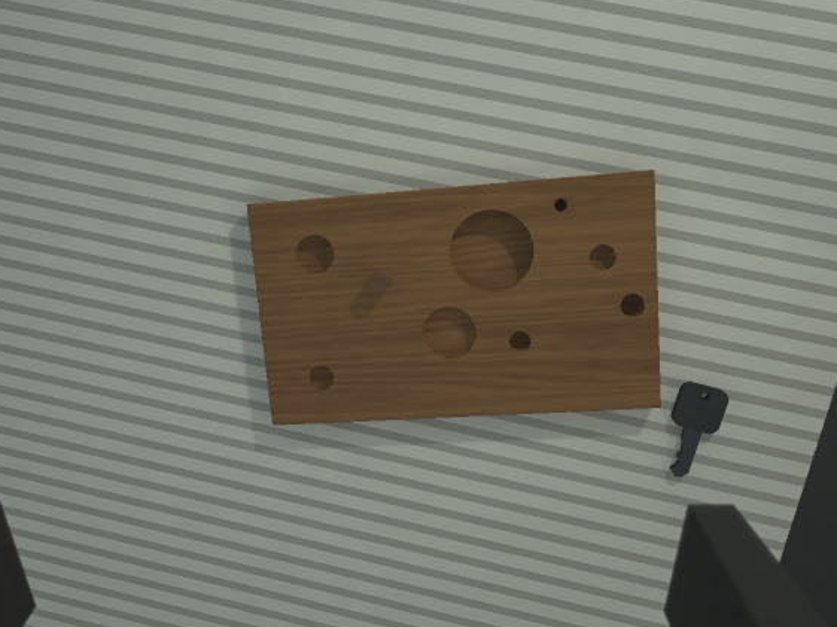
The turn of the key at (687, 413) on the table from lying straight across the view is 76°.
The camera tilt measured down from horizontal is 79°.
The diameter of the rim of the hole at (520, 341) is 1 cm.
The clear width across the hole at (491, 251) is 4 cm.
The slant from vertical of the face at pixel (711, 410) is 90°.
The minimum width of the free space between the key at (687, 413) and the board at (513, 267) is 1 cm.
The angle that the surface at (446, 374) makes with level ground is 0°.
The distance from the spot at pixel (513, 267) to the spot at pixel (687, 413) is 11 cm.
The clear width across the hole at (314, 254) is 2 cm.
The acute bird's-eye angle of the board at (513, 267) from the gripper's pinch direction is 5°.
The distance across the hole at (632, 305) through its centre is 1 cm.
